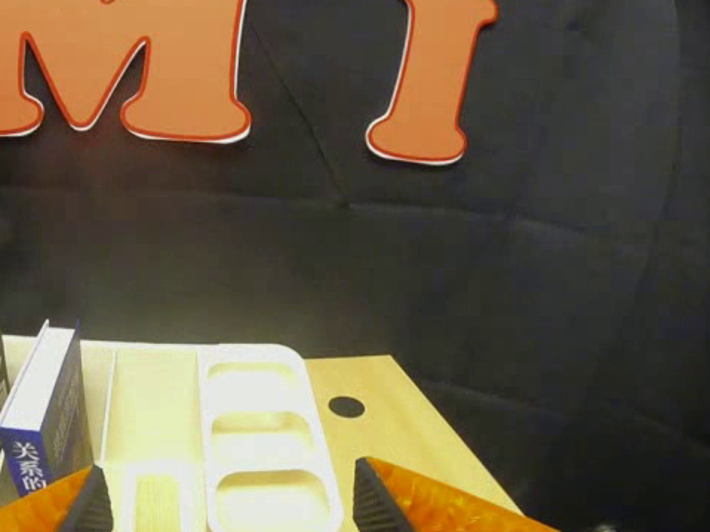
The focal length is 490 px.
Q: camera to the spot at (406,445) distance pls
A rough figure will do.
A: ~61 cm.
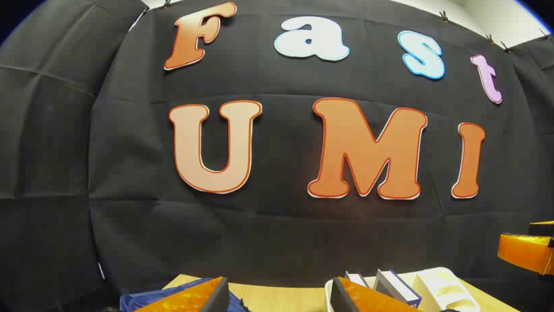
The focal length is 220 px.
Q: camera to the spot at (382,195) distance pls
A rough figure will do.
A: ~59 cm.
